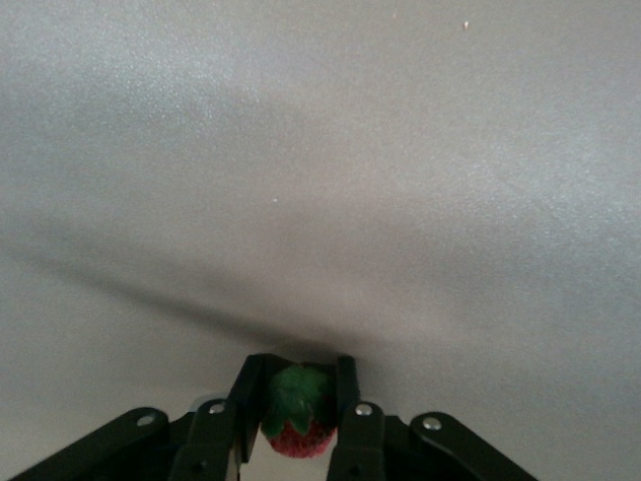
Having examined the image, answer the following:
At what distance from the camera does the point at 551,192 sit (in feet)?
0.44

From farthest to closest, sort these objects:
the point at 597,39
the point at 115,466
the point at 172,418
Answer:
the point at 172,418, the point at 597,39, the point at 115,466

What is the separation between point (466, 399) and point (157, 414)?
112mm

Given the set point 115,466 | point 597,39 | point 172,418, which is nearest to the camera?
point 115,466

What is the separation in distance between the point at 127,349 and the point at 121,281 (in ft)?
0.09

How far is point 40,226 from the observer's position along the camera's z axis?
151 mm

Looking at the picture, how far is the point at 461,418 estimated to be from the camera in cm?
15.4

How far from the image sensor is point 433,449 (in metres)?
0.10

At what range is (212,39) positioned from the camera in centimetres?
13.4

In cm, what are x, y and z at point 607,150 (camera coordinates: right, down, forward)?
(9.7, -3.0, 13.1)

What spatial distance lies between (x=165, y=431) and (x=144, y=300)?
59 mm

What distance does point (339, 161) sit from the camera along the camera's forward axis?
13.8cm

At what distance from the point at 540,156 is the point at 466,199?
28mm

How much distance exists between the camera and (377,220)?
141 mm

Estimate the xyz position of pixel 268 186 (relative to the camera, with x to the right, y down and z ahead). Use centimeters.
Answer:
(-1.9, -1.9, 14.2)

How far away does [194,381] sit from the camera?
0.16m

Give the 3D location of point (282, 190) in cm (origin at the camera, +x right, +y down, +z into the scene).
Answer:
(-1.4, -1.8, 14.2)

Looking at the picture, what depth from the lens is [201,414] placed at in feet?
0.38

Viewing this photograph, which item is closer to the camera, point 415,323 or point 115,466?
point 115,466

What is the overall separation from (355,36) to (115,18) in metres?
0.08

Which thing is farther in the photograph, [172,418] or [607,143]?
[172,418]
